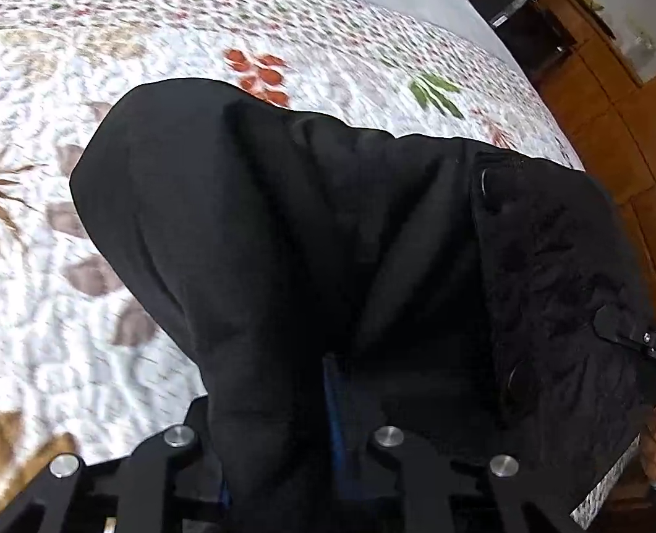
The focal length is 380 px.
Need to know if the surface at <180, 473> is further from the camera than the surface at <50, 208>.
no

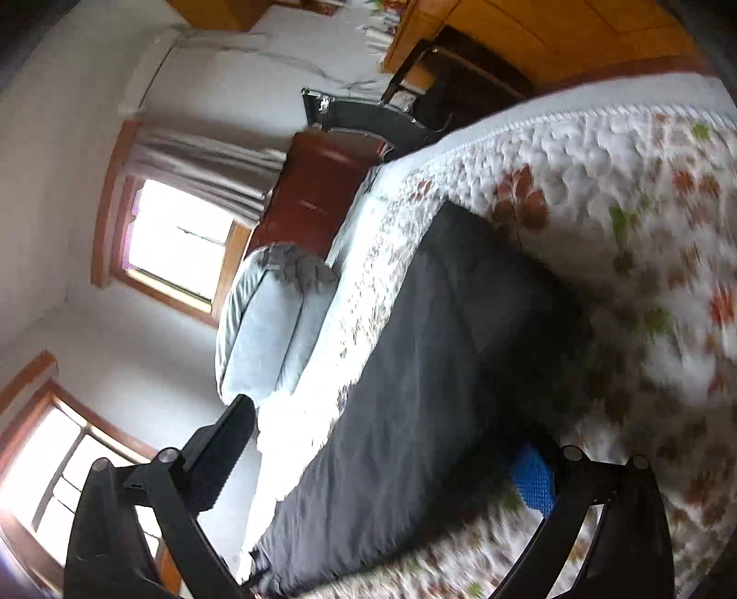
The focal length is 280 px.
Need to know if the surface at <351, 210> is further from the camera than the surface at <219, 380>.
yes

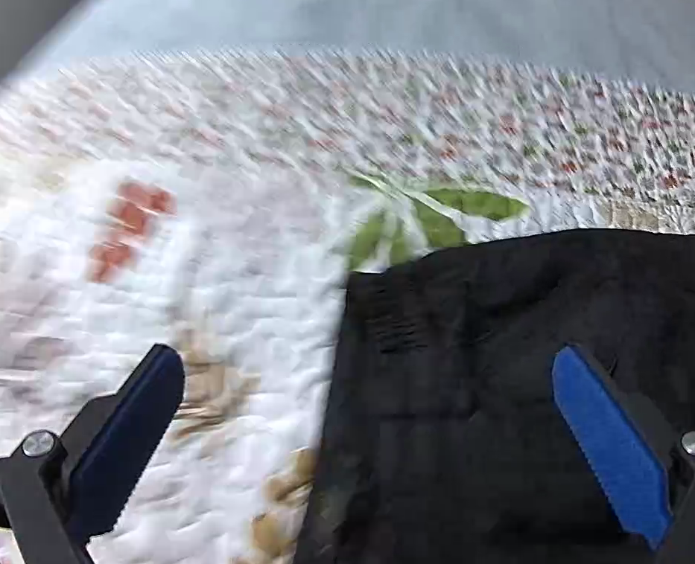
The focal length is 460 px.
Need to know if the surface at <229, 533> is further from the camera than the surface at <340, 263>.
no

